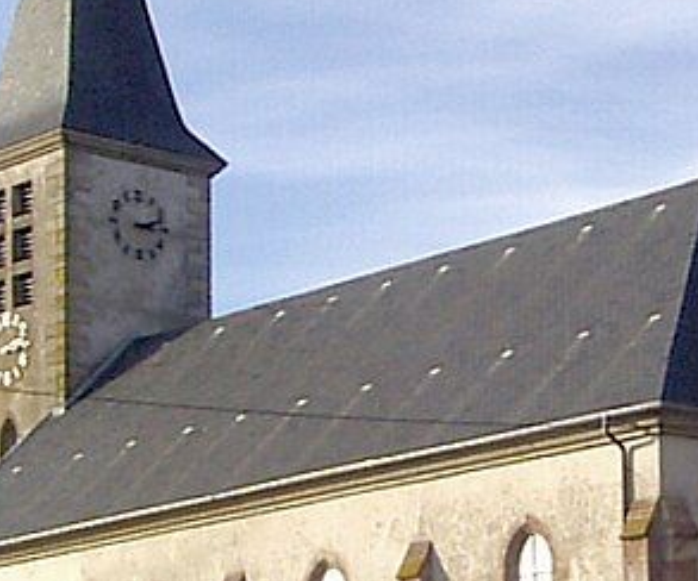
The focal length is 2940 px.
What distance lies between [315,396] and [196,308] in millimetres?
12256

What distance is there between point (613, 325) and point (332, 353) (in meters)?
9.58

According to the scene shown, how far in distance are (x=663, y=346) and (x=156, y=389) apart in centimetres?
1859

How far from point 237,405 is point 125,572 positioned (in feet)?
13.2

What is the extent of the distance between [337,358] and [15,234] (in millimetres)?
13493

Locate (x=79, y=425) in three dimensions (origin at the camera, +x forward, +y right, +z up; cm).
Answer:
(6490, -590, -296)

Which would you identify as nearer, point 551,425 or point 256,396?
point 551,425

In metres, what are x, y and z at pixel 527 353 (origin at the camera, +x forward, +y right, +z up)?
(51.49, 3.13, -1.11)

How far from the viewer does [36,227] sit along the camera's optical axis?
67887 mm

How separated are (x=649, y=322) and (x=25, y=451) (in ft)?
69.3

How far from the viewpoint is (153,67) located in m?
69.4

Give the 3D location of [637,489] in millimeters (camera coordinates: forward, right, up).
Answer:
(46957, 4616, -3188)

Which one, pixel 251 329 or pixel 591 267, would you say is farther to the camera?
pixel 251 329

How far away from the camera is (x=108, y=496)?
5986 centimetres

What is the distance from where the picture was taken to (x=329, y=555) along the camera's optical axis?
5360 centimetres

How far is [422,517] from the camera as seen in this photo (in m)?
51.4

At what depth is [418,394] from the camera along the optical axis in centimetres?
5339

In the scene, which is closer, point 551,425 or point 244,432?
point 551,425

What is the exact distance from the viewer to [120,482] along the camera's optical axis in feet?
197

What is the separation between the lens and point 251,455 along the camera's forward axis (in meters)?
56.4

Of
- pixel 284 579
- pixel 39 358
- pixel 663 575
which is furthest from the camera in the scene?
pixel 39 358

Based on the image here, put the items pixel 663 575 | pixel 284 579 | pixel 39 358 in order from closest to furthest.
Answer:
pixel 663 575, pixel 284 579, pixel 39 358

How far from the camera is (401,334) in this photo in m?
56.7
